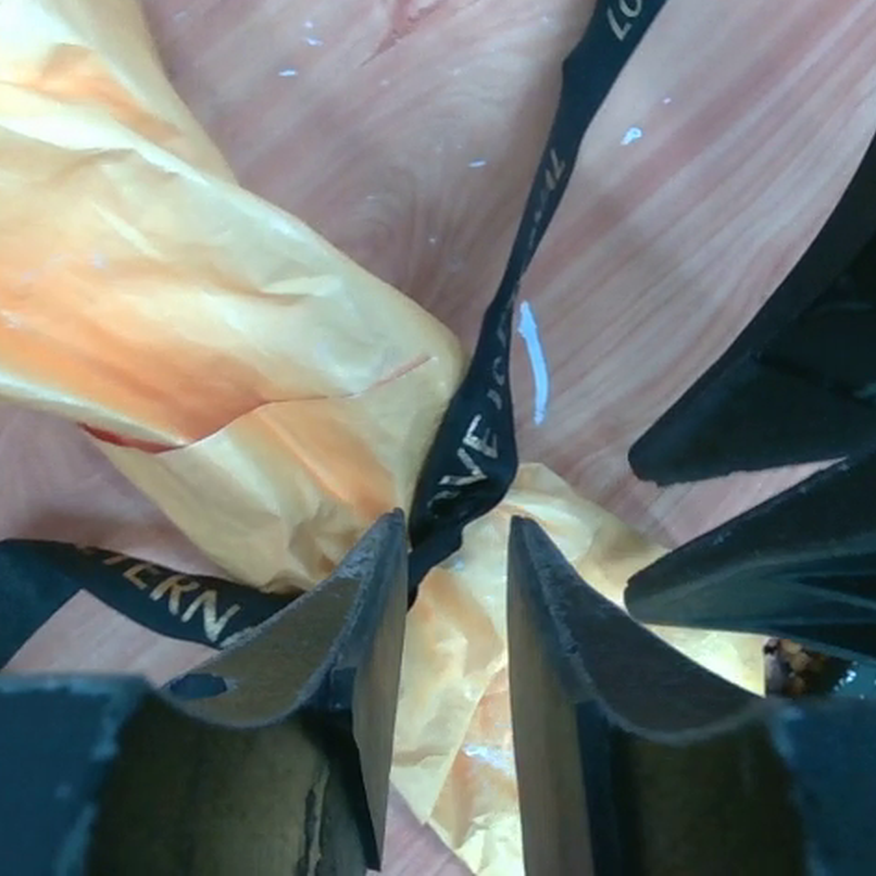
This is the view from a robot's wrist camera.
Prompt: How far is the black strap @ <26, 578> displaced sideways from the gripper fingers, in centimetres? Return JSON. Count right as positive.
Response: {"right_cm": -10.1}

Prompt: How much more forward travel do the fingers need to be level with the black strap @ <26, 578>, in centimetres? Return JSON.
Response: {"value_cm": 1.1}

